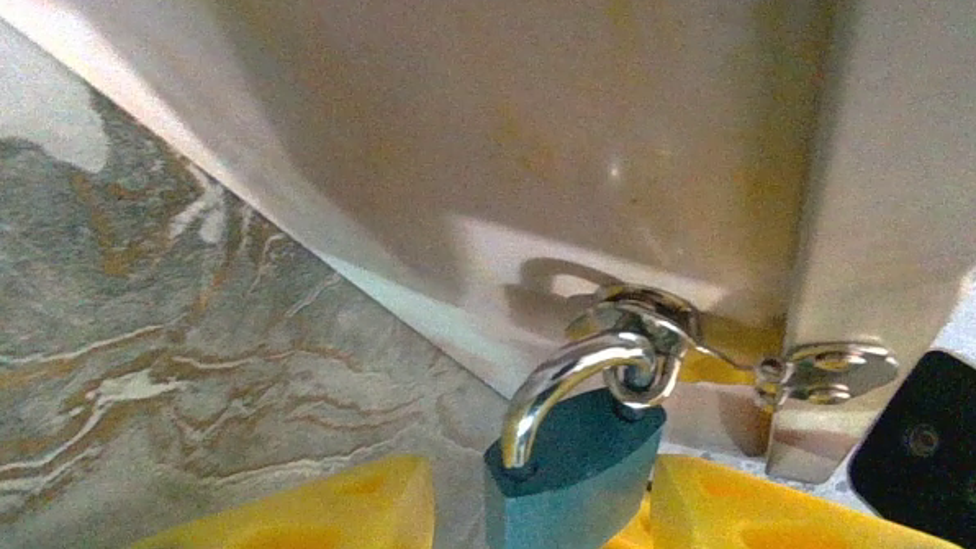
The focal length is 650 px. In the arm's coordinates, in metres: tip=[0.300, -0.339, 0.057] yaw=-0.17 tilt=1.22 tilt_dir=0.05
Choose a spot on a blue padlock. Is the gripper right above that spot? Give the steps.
Blue padlock: at (573, 484)
Where the gripper would land: (541, 490)
Offset right in the picture ≈ -0.003 m
Offset up in the picture ≈ 0.004 m
Picture right, in the arm's axes = (cos(yaw), sin(yaw)) = (cos(-0.17), sin(-0.17)) = (0.986, -0.169)
Picture up, in the arm's axes = (-sin(yaw), cos(yaw)) = (0.169, 0.986)
Move = offset right × picture right + offset up × picture up = -0.003 × (0.986, -0.169) + 0.004 × (0.169, 0.986) = (-0.002, 0.004) m
Goal = tip + move = (0.300, -0.339) + (-0.002, 0.004) = (0.298, -0.335) m
Length of the move = √((-0.002)² + 0.004²) = 0.004 m
Lined up (within 0.02 m)? 0.004 < 0.02, so yes
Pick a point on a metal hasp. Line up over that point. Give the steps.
Metal hasp: at (655, 336)
Where the gripper would land: (541, 490)
Offset right in the picture ≈ 0.005 m
Offset up in the picture ≈ 0.024 m
Picture right, in the arm's axes = (cos(yaw), sin(yaw)) = (cos(-0.17), sin(-0.17)) = (0.986, -0.169)
Picture up, in the arm's axes = (-sin(yaw), cos(yaw)) = (0.169, 0.986)
Move = offset right × picture right + offset up × picture up = 0.005 × (0.986, -0.169) + 0.024 × (0.169, 0.986) = (0.009, 0.023) m
Goal = tip + move = (0.300, -0.339) + (0.009, 0.023) = (0.309, -0.316) m
Length of the move = √(0.009² + 0.023²) = 0.025 m
Lined up before the move (within 0.02 m)? 0.025 ≥ 0.02, so no
